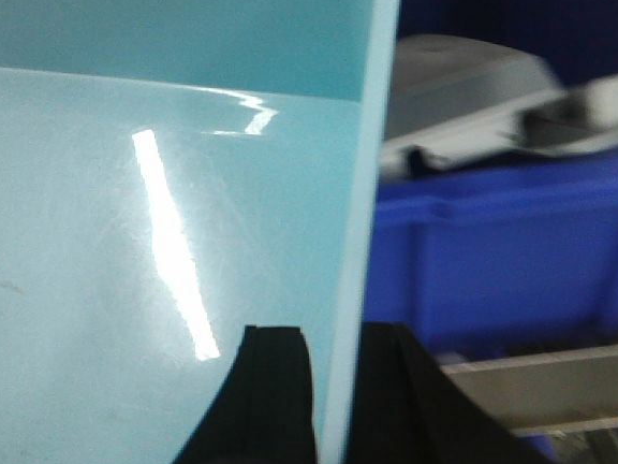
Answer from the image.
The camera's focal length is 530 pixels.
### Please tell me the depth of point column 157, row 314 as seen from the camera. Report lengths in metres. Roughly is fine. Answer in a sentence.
I'd say 0.18 m.

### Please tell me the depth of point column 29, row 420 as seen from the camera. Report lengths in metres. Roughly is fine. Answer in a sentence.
I'd say 0.17 m.

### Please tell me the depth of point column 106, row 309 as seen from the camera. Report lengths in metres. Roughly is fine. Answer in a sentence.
I'd say 0.19 m.

